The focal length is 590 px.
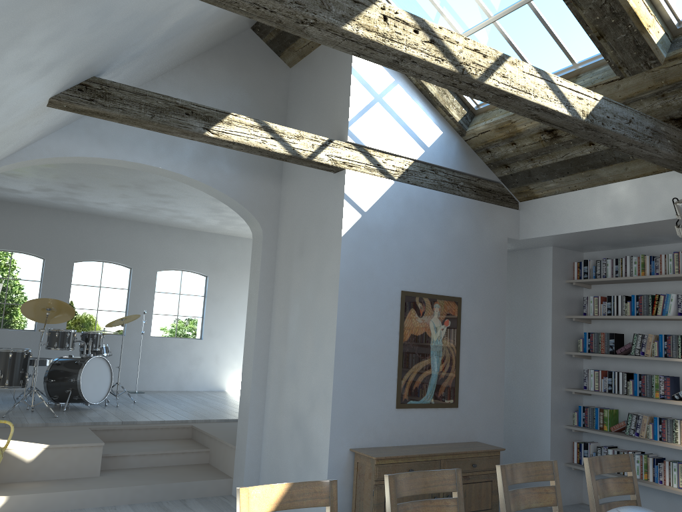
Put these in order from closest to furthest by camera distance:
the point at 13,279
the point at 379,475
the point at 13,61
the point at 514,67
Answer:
the point at 13,61
the point at 514,67
the point at 379,475
the point at 13,279

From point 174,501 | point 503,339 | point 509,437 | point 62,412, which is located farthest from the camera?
point 62,412

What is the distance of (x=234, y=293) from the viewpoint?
446 inches

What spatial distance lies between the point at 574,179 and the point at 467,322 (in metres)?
1.70

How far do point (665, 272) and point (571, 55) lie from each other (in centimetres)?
242

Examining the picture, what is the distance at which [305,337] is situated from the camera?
541 centimetres

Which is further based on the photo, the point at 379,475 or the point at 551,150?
the point at 551,150

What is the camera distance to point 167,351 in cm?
1056

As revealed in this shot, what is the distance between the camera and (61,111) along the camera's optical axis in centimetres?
454

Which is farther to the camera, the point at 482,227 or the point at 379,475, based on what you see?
the point at 482,227

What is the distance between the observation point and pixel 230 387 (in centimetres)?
1113

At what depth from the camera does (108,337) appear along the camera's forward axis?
33.0ft

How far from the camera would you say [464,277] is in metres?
5.81

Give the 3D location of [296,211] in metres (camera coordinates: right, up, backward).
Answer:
(-0.44, 0.44, -5.87)

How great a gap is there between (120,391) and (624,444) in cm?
767

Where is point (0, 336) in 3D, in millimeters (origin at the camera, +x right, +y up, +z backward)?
(-5307, -1253, -9219)

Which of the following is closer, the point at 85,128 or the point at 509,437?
the point at 85,128

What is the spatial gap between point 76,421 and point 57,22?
5.24m

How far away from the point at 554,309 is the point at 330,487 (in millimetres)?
4589

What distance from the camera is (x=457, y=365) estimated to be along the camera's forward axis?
565cm

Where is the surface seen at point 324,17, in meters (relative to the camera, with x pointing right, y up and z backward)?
(-0.08, 1.13, -2.79)

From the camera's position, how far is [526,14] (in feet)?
15.7

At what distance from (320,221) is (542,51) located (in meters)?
2.41
